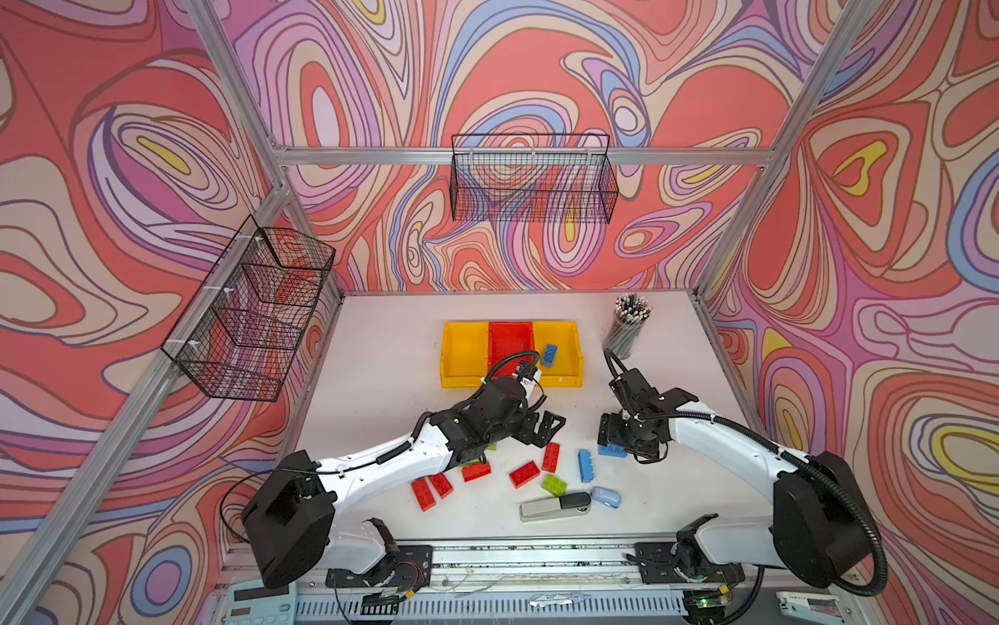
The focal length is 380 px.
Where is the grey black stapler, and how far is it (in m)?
(564, 504), 0.775 m
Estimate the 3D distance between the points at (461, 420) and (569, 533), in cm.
39.2
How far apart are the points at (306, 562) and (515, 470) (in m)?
0.488
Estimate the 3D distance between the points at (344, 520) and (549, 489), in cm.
43.5
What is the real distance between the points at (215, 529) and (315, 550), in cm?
46.4
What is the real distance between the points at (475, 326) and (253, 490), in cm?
63.9
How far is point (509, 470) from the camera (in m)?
0.871
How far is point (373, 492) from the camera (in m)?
0.491
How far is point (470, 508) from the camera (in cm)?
83.6
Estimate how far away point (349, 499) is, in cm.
44.7
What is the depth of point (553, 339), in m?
1.104
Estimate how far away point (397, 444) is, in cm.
51.8
